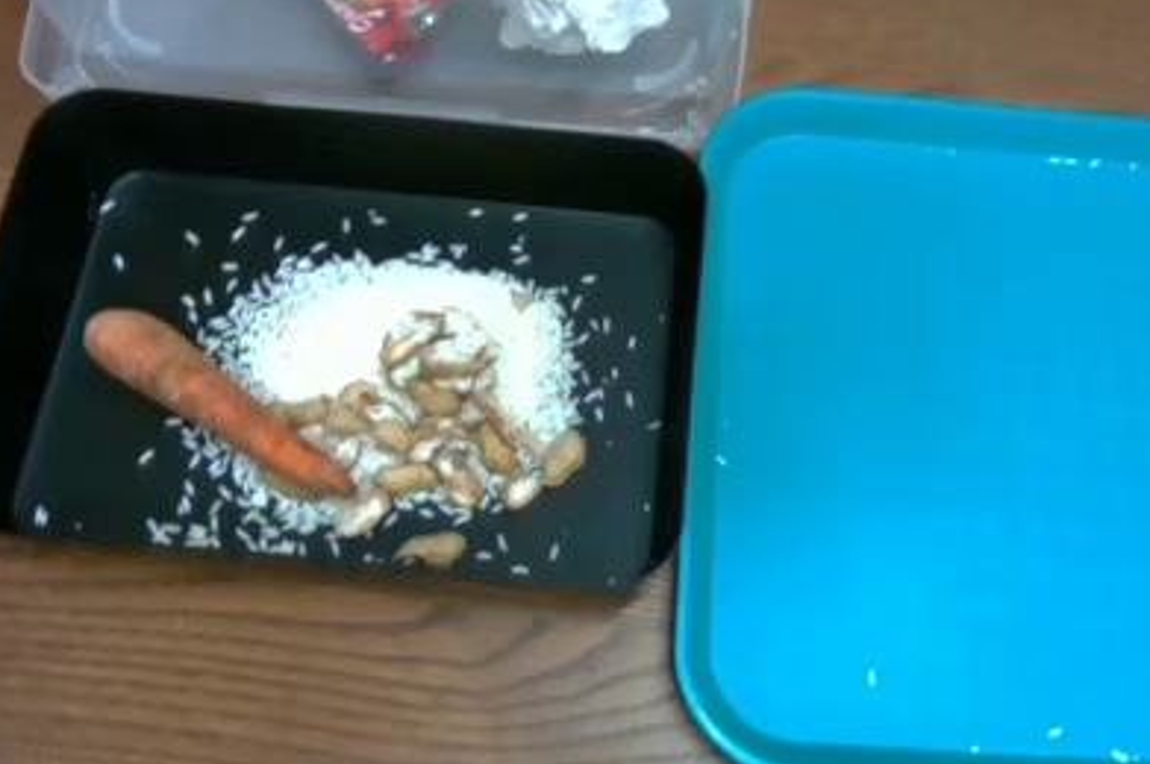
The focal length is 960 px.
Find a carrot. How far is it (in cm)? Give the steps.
Pixel: (139, 351)
Edges: (93, 321), (350, 481)
Size in pixels = √((350 − 93)² + (481 − 321)²) = 303 px
Real size ≈ 11.6 cm
Distance = focal length × real size / size in pixels = 960 × 11.6 / 303 = 36.8 cm
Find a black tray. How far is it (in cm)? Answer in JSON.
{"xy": [107, 133], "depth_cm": 39.0}
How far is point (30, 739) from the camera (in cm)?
34.1
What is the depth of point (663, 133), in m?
0.43
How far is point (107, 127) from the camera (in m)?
0.39
